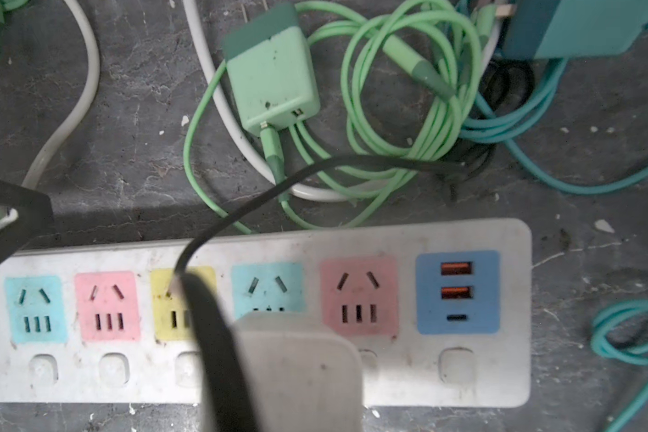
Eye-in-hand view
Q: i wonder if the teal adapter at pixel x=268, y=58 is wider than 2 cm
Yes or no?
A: yes
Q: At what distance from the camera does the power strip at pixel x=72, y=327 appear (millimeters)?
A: 165 mm
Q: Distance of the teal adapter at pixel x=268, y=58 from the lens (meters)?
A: 0.153 m
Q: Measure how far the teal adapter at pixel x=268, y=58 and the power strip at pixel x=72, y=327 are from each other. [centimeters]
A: 16.5 cm
